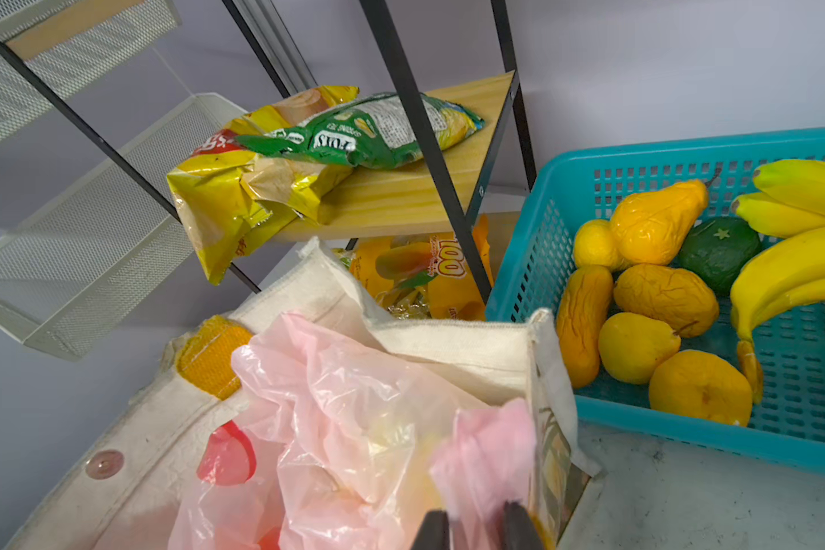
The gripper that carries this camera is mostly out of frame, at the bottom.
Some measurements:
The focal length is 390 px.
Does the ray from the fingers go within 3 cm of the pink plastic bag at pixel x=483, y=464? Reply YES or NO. YES
